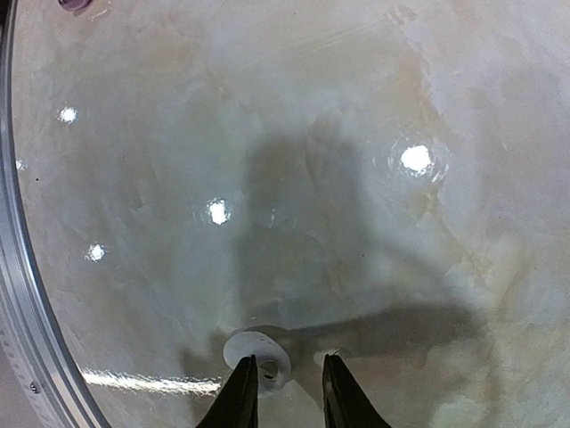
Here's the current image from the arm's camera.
Prompt: For pixel (46, 107) and pixel (470, 340), how much farther from the camera is the first? (Unit: m) Number only.
Response: 0.037

Prompt: Say which is more distant from the camera: pixel (529, 228) or pixel (80, 24).
Response: pixel (80, 24)

Prompt: What distance separates pixel (266, 39) from the camera? (Unit: m) Number only.
Response: 0.093

Prompt: Checking: how far is pixel (52, 32) from my camera right now? (Unit: m) Number only.
Response: 0.120

Prompt: For this image, determine the depth of pixel (140, 284). (Unit: m) Number only.
Response: 0.118

Prompt: Tell me the distance between pixel (266, 39) and pixel (529, 228). (Unit: m) Number only.
Response: 0.110

Prompt: Kindly provide the distance between pixel (80, 24) and pixel (470, 340). (Unit: m) Number only.
Response: 0.228

